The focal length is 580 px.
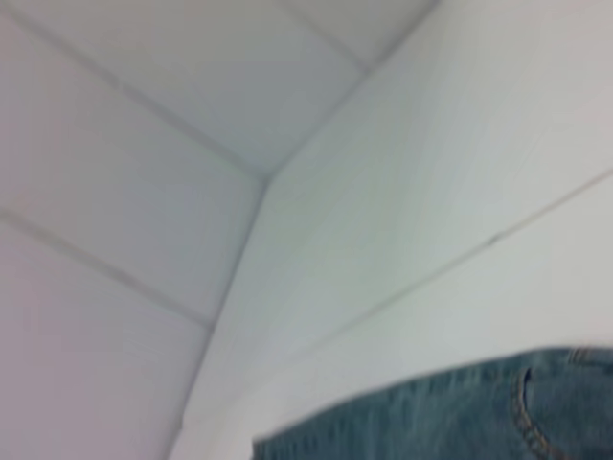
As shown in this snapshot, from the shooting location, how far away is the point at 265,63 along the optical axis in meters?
1.039

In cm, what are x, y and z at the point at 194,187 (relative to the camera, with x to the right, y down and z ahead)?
(-23.8, -9.1, 118.0)

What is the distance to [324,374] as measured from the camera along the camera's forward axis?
2.008 ft

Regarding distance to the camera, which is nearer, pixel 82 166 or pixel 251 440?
pixel 251 440

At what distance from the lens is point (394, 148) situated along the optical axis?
76.3 cm

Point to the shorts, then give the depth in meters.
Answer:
(460, 422), 0.379 meters

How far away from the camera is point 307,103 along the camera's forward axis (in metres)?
1.094

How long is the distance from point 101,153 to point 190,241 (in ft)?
0.753

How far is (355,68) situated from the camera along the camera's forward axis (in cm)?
101.3

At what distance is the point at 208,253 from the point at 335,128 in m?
0.348

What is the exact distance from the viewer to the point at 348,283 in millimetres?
673

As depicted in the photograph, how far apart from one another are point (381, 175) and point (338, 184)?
0.475 ft

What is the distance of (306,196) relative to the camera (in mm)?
1006

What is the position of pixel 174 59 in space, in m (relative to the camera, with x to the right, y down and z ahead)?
(-0.250, -0.315, 1.066)

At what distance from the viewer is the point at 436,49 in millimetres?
811

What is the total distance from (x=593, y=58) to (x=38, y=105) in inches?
36.45

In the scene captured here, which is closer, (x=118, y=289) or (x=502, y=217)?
(x=502, y=217)

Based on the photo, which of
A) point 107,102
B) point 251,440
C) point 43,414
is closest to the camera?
point 251,440
